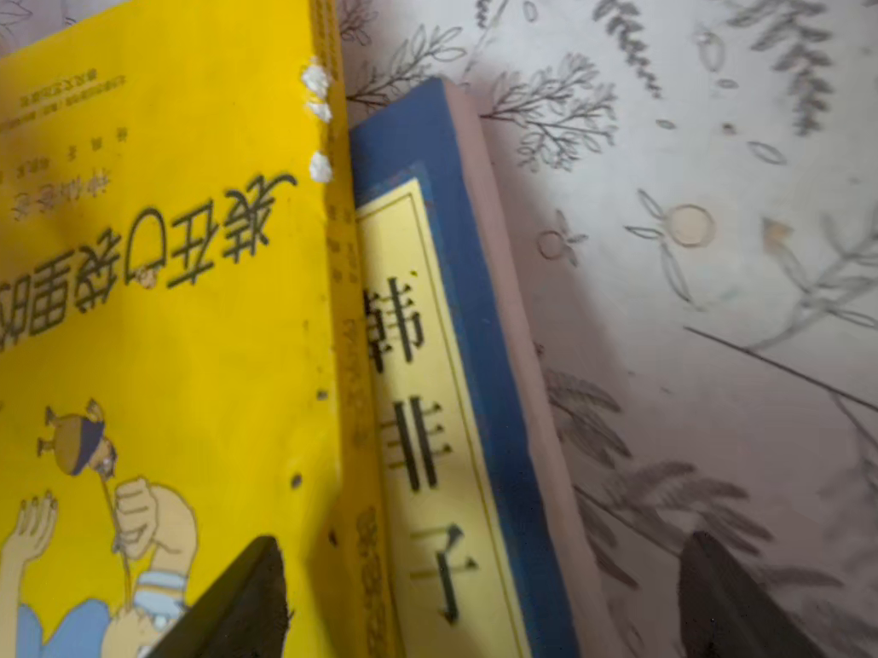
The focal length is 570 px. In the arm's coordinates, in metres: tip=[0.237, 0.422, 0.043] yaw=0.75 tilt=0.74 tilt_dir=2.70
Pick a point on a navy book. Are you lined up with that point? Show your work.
Navy book: pixel (452, 420)
Where the gripper would land if it went straight down: (485, 565)
Error right in the picture: about -0.006 m
Error up in the picture: about 0.022 m
Picture right, in the arm's axes = (cos(yaw), sin(yaw)) = (cos(0.75), sin(0.75)) = (0.732, 0.682)
Picture up, in the arm's axes = (-sin(yaw), cos(yaw)) = (-0.682, 0.732)
Move = error right * picture right + error up * picture up = -0.006 * (0.732, 0.682) + 0.022 * (-0.682, 0.732) = (-0.019, 0.012) m
Goal = tip + move = (0.237, 0.422) + (-0.019, 0.012) = (0.218, 0.434) m
Distance to move = sqrt((-0.019)^2 + 0.012^2) = 0.022 m
Lined up (within 0.02 m)? 0.022 >= 0.02, so no
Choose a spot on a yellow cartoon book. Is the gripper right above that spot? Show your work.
Yellow cartoon book: pixel (118, 294)
Where the gripper would land if it went straight down: (485, 565)
Error right in the picture: about -0.084 m
Error up in the picture: about 0.047 m
Picture right, in the arm's axes = (cos(yaw), sin(yaw)) = (cos(0.75), sin(0.75)) = (0.732, 0.682)
Picture up, in the arm's axes = (-sin(yaw), cos(yaw)) = (-0.682, 0.732)
Move = error right * picture right + error up * picture up = -0.084 * (0.732, 0.682) + 0.047 * (-0.682, 0.732) = (-0.094, -0.023) m
Goal = tip + move = (0.237, 0.422) + (-0.094, -0.023) = (0.143, 0.399) m
Distance to move = sqrt((-0.094)^2 + (-0.023)^2) = 0.097 m
Lined up (within 0.02 m)? 0.097 >= 0.02, so no
